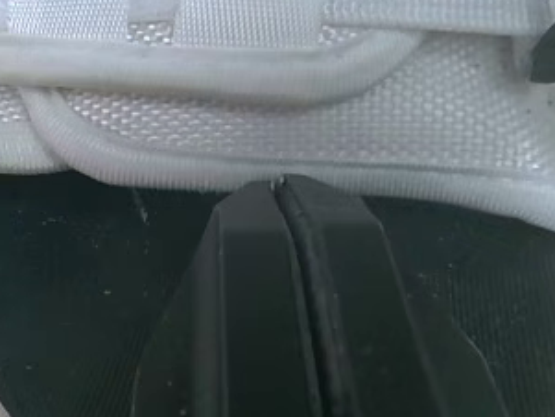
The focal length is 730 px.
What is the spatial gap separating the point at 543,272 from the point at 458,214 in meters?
0.014

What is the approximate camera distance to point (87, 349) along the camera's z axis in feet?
0.325

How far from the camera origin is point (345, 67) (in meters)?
0.102

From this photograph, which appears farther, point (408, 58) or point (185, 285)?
point (408, 58)

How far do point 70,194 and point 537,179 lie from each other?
6.9 centimetres

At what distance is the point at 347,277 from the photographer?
6.7 cm

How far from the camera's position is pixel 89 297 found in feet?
0.336

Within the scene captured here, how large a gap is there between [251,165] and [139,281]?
0.91 inches

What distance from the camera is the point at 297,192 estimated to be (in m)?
0.092

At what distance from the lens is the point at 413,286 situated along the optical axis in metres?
0.070

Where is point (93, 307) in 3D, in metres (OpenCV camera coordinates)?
(-0.026, 0.014, 0.102)

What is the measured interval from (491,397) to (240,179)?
0.049 m

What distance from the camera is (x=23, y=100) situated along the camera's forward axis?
10.8 centimetres

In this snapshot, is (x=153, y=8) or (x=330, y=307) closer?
(x=330, y=307)

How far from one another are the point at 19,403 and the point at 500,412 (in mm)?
63

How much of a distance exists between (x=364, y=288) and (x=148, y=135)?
1.91 inches

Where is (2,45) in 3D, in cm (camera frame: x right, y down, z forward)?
(-4.2, -2.5, 10.6)

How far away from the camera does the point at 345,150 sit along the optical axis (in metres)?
0.103

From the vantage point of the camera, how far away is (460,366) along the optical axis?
0.065 metres

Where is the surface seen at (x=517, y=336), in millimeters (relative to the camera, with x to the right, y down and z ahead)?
(33, 17, 102)

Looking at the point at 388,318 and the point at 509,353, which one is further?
the point at 509,353
